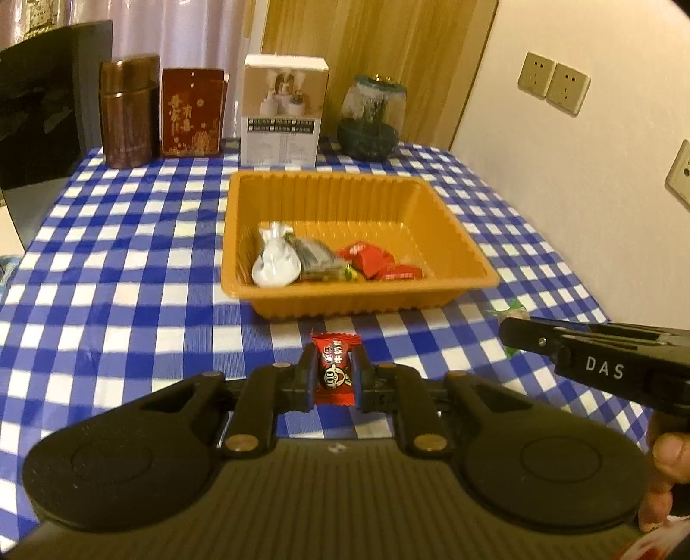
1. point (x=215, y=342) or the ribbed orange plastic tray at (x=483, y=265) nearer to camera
Between the ribbed orange plastic tray at (x=483, y=265) and point (x=215, y=342), the nearer to the camera turns out to be point (x=215, y=342).
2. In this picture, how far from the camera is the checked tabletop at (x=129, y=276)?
Seen from the camera, the checked tabletop at (x=129, y=276) lies at a depth of 30.0 cm.
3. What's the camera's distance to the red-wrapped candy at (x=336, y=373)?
The camera sees the red-wrapped candy at (x=336, y=373) at a depth of 14.2 cm.
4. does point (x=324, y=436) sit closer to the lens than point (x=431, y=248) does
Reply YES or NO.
YES
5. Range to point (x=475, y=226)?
The image puts point (x=475, y=226) at a depth of 51.3 cm.
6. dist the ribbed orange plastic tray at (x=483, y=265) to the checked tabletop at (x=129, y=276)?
Measured in 3D, the distance from the ribbed orange plastic tray at (x=483, y=265) to the checked tabletop at (x=129, y=276) is 38.5 cm.
